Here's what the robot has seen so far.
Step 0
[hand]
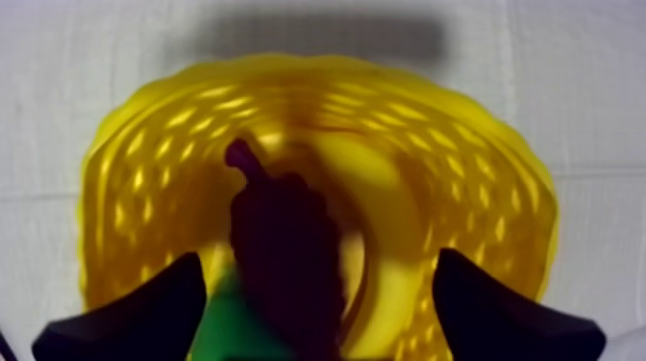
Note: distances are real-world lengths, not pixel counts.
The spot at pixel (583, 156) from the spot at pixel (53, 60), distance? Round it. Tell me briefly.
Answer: Just about 38 centimeters.
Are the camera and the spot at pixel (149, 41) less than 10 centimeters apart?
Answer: No.
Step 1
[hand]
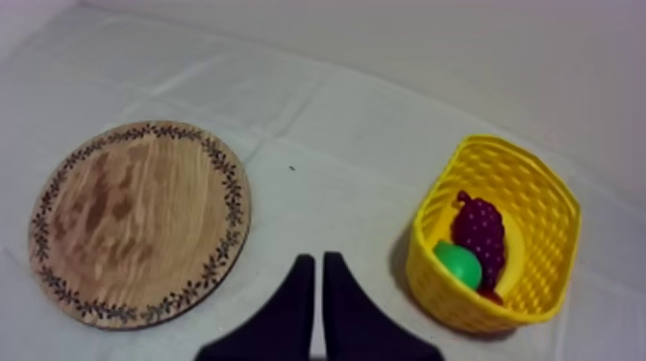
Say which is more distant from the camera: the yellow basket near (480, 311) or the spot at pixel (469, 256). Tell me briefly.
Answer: Looks like the spot at pixel (469, 256).
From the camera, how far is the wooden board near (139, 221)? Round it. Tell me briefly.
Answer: Approximately 40 centimeters.
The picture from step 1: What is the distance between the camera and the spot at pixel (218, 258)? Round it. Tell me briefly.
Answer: About 38 centimeters.
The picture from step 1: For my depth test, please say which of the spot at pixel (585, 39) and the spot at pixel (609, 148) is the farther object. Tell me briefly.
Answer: The farther one is the spot at pixel (609, 148).
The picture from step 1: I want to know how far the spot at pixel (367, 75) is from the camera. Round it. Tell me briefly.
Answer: Estimated at 62 centimeters.
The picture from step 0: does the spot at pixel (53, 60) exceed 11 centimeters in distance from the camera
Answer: Yes.
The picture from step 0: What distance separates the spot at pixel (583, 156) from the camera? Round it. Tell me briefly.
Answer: It's about 23 centimeters away.
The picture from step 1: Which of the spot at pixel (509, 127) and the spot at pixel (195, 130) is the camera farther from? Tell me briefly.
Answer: The spot at pixel (509, 127) is deeper.
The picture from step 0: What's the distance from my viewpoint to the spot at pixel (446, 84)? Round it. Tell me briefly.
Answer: That's 21 centimeters.
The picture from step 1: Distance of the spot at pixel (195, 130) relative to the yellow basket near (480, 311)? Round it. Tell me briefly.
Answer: About 42 centimeters, straight-line.
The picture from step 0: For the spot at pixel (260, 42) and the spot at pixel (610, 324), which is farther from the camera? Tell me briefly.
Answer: The spot at pixel (610, 324) sits farther back.
